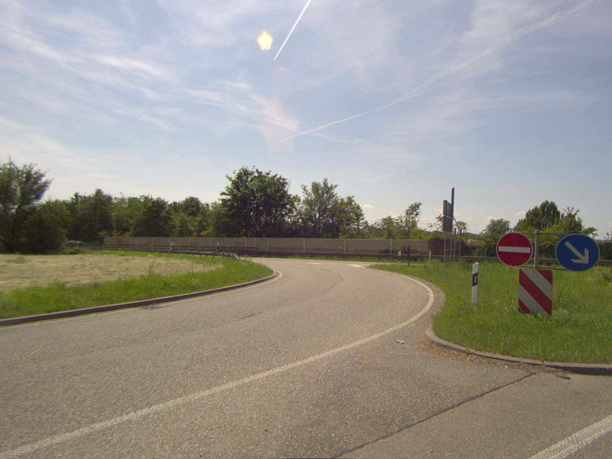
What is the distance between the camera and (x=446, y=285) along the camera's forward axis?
11753mm

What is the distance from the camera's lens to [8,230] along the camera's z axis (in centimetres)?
3200

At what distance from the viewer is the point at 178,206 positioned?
77.3 m

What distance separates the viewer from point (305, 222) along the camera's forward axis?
47742 mm

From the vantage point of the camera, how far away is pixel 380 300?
9.38 metres

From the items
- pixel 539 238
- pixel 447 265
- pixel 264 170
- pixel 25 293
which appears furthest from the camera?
pixel 264 170

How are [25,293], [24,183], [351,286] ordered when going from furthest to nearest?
1. [24,183]
2. [351,286]
3. [25,293]

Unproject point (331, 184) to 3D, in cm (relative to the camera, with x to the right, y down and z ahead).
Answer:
(337, -563, 4906)

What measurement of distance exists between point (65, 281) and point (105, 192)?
6757 cm

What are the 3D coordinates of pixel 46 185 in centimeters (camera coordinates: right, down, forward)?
(-2379, -389, 3533)

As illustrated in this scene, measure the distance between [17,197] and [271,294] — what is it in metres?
31.9

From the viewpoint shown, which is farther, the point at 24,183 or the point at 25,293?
the point at 24,183

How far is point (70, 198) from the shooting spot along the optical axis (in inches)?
2896

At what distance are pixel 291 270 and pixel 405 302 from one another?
10086mm

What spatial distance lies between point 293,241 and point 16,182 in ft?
84.5

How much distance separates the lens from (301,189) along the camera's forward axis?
163ft

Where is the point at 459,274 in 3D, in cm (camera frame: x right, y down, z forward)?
(603, 172, 1463)

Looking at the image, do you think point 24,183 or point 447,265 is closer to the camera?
point 447,265

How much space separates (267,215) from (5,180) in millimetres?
30775

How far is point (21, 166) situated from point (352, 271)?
32348 millimetres

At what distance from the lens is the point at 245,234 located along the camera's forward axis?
164 feet

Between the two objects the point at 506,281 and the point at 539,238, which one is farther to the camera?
the point at 539,238

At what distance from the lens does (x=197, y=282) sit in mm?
11010
